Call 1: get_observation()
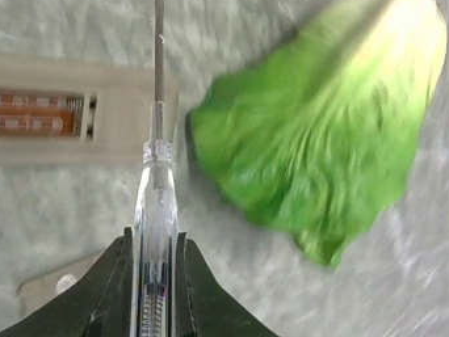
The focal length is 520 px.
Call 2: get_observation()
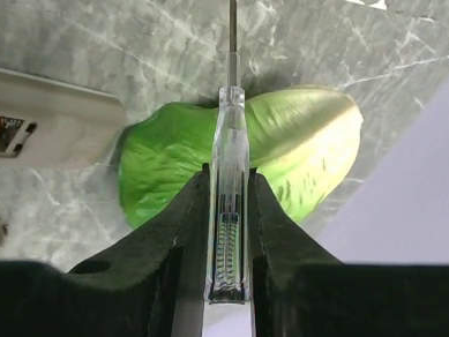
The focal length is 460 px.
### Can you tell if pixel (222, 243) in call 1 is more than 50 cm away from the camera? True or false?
False.

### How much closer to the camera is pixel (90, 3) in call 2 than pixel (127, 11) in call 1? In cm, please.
5.8 cm.

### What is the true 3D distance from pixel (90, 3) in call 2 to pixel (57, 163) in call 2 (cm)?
About 8.5 cm.

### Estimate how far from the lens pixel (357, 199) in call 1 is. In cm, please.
About 27.9 cm.

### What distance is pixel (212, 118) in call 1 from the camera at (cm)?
About 29.2 cm.

